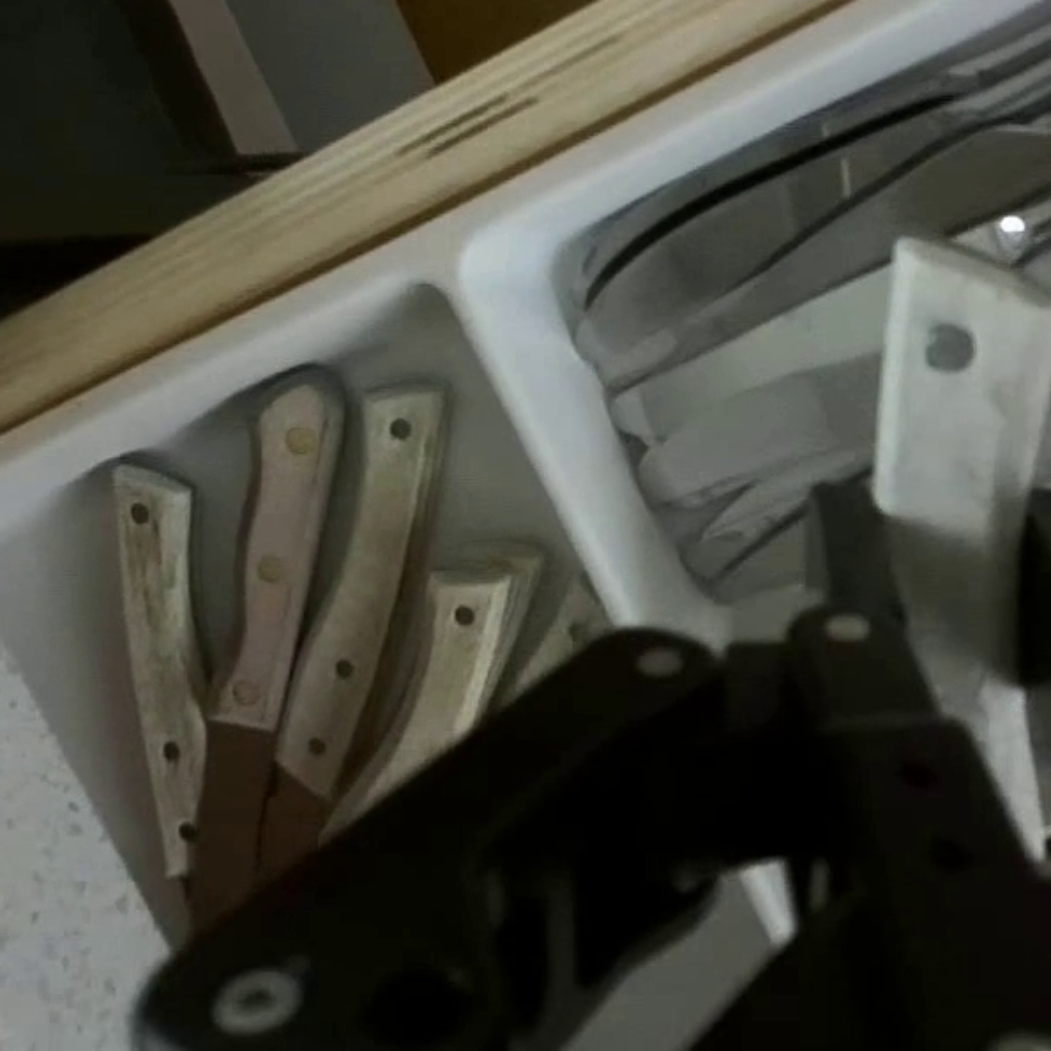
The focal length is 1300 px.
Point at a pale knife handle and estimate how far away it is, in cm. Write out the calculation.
Position in the image: (147, 497)
Opposite edges: (150, 470), (183, 875)
Span in pixels = sqrt((183 - 150)**2 + (875 - 470)**2) = 406 px
True span ~ 10.8 cm
Distance from the camera = focal length * true span / span in pixels = 1300 * 10.8 / 406 = 34.6 cm
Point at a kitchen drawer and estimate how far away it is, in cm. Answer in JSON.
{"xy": [438, 306], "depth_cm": 31.6}
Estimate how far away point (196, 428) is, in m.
0.331
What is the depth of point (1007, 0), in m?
0.272
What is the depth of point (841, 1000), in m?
0.083
